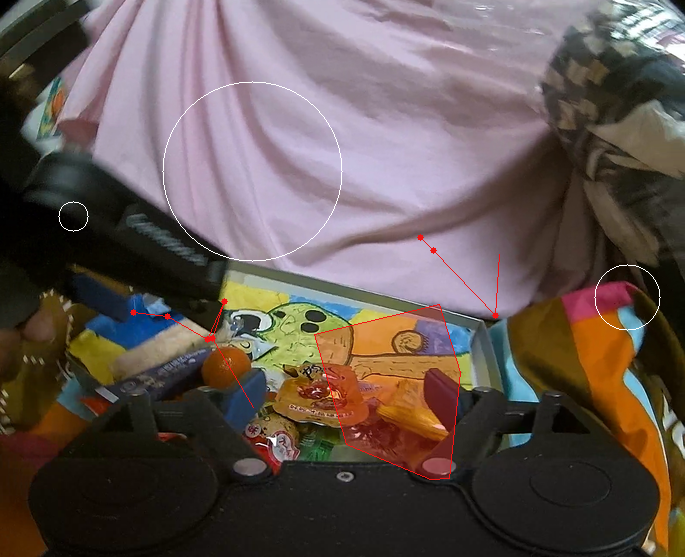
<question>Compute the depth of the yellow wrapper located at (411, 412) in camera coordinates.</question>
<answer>Depth: 17.9 cm.</answer>
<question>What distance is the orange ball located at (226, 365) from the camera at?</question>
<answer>Around 20.8 cm.</answer>
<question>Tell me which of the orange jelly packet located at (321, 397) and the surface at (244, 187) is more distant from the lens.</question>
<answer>The farther one is the surface at (244, 187).</answer>
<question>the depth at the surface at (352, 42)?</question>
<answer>36.9 cm, roughly.</answer>
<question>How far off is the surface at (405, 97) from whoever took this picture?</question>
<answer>It's roughly 38.9 cm from the lens.</answer>
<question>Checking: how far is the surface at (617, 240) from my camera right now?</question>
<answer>That's 28.0 cm.</answer>
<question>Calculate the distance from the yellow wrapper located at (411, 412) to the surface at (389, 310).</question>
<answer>The distance is about 20.0 cm.</answer>
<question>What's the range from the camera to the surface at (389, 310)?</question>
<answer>It's about 37.3 cm away.</answer>
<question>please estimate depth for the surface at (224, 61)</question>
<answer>It's about 39.8 cm away.</answer>
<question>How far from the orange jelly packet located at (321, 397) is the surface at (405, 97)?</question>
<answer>Roughly 38.9 cm.</answer>
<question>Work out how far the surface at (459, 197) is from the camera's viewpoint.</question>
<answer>It's roughly 38.3 cm from the lens.</answer>
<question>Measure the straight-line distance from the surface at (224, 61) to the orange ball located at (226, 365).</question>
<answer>Close to 45.6 cm.</answer>
